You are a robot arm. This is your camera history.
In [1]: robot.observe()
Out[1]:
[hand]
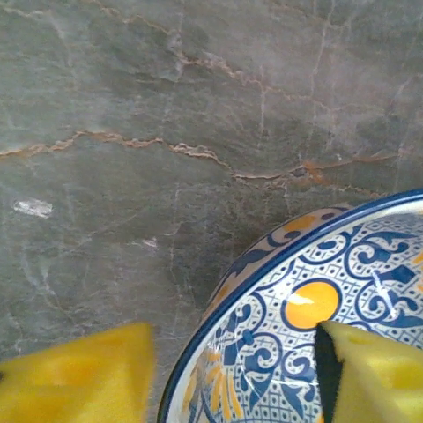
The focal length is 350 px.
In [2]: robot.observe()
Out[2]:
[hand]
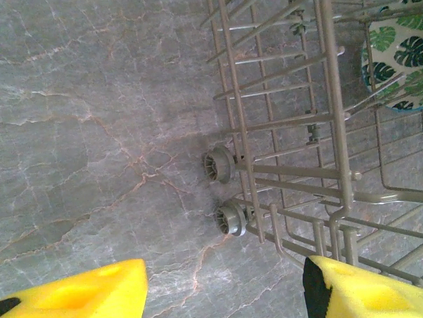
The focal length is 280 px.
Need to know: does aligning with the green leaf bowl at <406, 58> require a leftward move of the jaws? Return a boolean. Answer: false
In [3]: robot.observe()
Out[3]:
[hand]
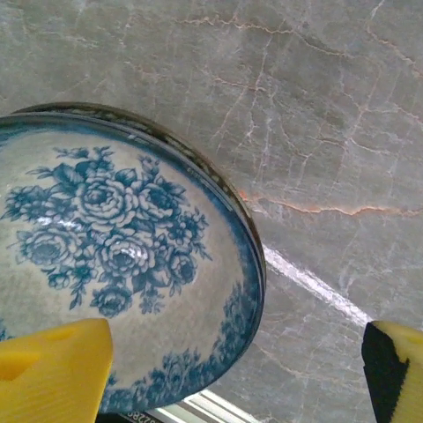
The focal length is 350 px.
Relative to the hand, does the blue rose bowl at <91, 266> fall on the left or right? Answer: left
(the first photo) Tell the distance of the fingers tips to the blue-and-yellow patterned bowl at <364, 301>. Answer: about 6.9 cm
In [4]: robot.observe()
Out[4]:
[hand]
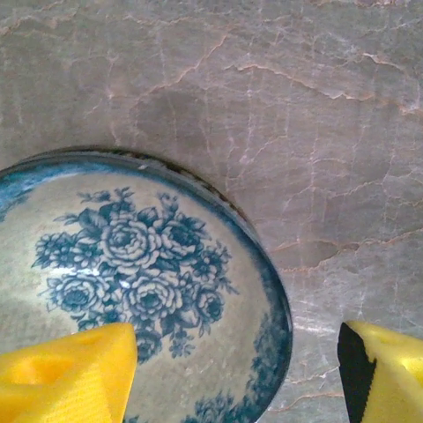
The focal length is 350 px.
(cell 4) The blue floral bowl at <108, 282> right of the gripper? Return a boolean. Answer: false
